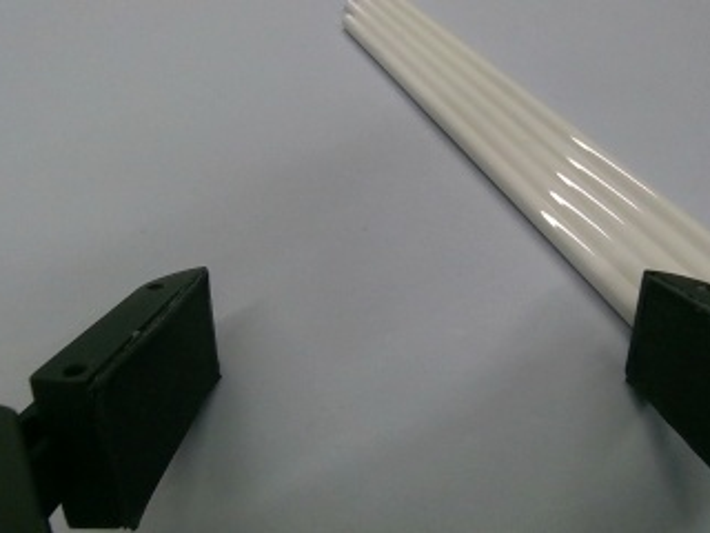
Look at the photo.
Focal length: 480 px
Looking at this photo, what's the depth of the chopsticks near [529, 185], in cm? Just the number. 11.3
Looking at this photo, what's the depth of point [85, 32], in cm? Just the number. 14.9
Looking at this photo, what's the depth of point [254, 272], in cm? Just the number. 10.7
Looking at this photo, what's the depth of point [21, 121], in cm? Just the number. 13.2
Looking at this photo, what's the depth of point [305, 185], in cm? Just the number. 11.8
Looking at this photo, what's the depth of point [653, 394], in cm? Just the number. 7.6
